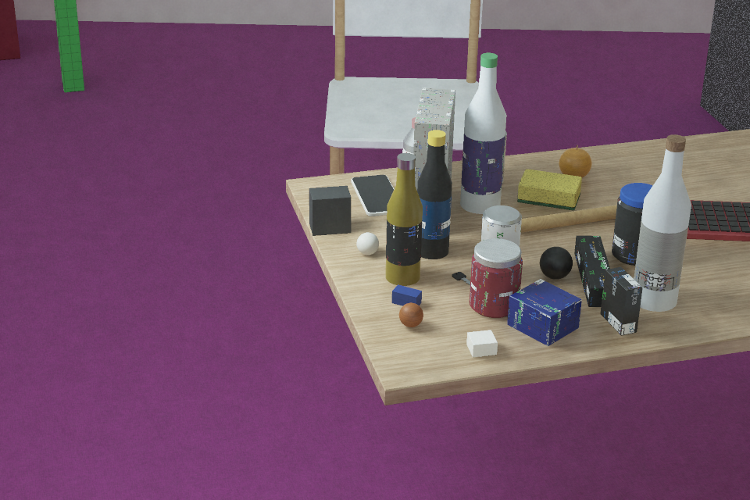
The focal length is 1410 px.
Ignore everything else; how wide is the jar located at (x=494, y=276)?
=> around 0.08 m
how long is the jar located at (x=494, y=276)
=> around 0.13 m
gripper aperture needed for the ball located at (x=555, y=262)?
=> around 0.05 m
